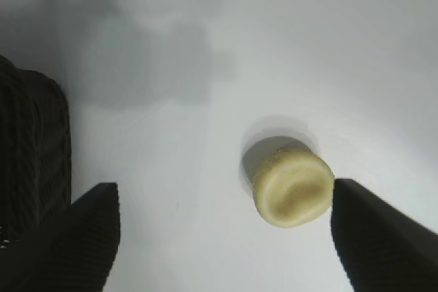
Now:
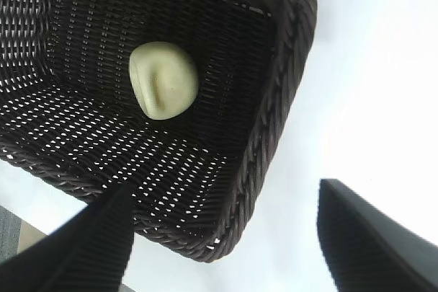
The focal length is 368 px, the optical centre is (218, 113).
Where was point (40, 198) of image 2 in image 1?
out of view
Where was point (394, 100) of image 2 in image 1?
[175, 133]
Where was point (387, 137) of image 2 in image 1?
[180, 165]
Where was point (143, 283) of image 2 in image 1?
out of view
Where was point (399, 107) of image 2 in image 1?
[181, 138]
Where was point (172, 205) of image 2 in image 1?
out of view
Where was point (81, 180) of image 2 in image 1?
out of view
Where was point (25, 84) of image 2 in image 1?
out of view
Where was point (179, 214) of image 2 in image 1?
out of view
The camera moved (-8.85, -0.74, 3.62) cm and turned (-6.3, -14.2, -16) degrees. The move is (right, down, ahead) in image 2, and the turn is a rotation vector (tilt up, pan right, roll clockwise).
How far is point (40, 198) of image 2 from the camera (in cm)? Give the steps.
In image 1: out of view, so can't triangulate
Depth by eye ≈ 41.1 cm
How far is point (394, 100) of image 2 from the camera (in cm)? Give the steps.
In image 1: (175, 133)
Lens distortion: small
Without the rotation = (175, 133) rotated by (6.3, 14.2, 16) degrees = (267, 93)
Shift in x = 267 - 394 = -127 px
Pixels from centre = 267 - 218 = 49 px
Depth = (focal length × move right - pixels from centre × move ahead) / shift = (368 × (-8.85) - 49 × 3.62) / (-127) = (-3256.8 - 177.38) / (-127) = -3434.18 / (-127) = 27.0 cm
